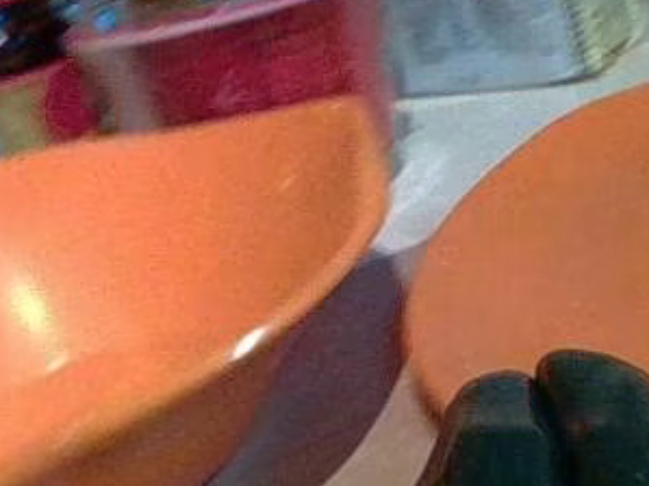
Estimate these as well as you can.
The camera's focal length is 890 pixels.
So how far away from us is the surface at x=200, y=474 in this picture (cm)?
18.5 cm.

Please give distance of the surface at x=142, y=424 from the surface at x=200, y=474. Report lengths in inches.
2.1 in.

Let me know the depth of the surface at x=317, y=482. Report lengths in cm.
19.2 cm.

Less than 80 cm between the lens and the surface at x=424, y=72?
Yes.

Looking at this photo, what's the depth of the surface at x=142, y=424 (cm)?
13.6 cm.

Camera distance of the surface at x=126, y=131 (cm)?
35.8 cm.

